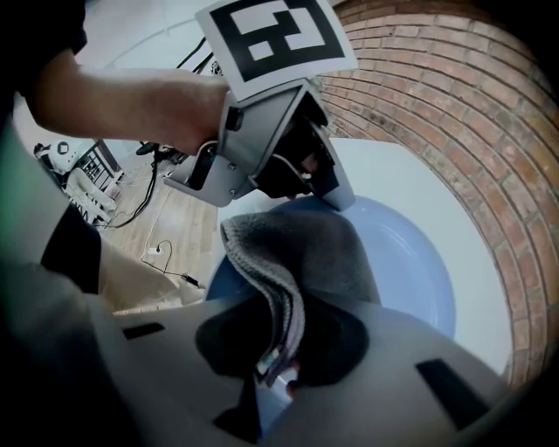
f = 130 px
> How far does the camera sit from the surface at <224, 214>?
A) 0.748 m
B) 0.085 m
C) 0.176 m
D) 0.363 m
C) 0.176 m
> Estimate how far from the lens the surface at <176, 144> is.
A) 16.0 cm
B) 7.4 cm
B) 7.4 cm
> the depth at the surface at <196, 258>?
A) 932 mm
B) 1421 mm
A) 932 mm
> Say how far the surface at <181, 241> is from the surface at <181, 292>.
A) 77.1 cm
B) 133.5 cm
A) 77.1 cm
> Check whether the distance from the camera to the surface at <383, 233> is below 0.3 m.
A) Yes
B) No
A) Yes
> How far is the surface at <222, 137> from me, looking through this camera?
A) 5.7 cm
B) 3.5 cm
A) 5.7 cm
